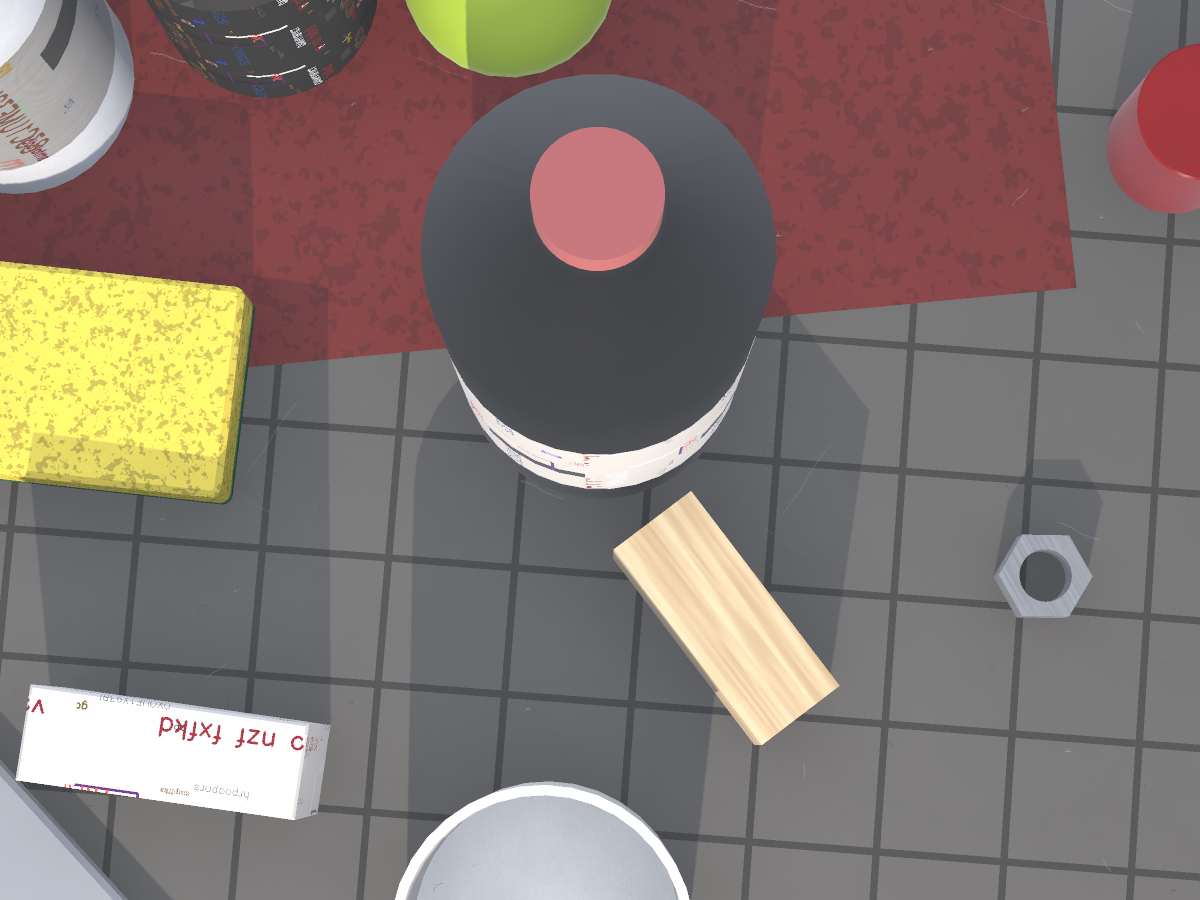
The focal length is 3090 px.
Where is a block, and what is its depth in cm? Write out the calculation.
Position in the image: (724, 619)
Edges: (649, 522), (798, 716)
Size in the image = √((798 − 649)² + (716 − 522)²) = 245 px
Physical size ≈ 7.4 cm
Distance = focal length × physical size ÷ size in the image = 3090 × 7.4 ÷ 245 = 93.3 cm
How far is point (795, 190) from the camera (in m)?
1.000
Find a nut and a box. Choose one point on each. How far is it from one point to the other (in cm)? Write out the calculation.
Nut: pixel (1070, 566), depth ≈ 97.6 cm
Box: pixel (172, 752), depth ≈ 91.2 cm
Difference across the image ≈ 28.0 cm
Depth difference = 97.6 − 91.2 = 6.4 cm
Distance = √(difference across the image² + depth difference²) = √(28.0² + 6.4²) = 28.7 cm
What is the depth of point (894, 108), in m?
1.003
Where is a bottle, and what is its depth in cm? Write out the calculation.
Position in the image: (598, 279)
Edges: (424, 220), (753, 341)
Size in the image = √((753 − 424)² + (341 − 220)²) = 351 px
Physical size ≈ 8.6 cm
Distance = focal length × physical size ÷ size in the image = 3090 × 8.6 ÷ 351 = 75.7 cm
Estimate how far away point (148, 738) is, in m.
0.912
